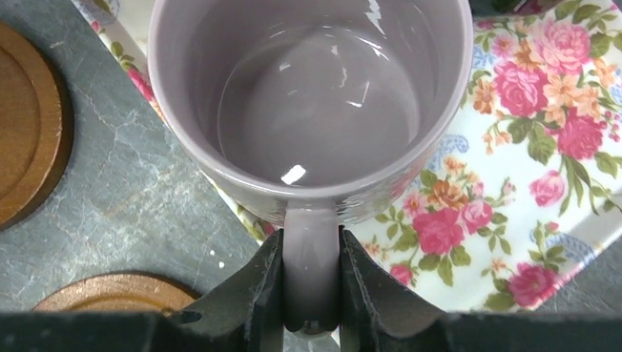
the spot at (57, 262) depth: 19.8 cm
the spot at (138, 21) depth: 20.8 cm
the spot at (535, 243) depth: 20.8 cm
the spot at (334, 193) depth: 10.9 cm
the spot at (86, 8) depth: 19.3 cm
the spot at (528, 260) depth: 20.7 cm
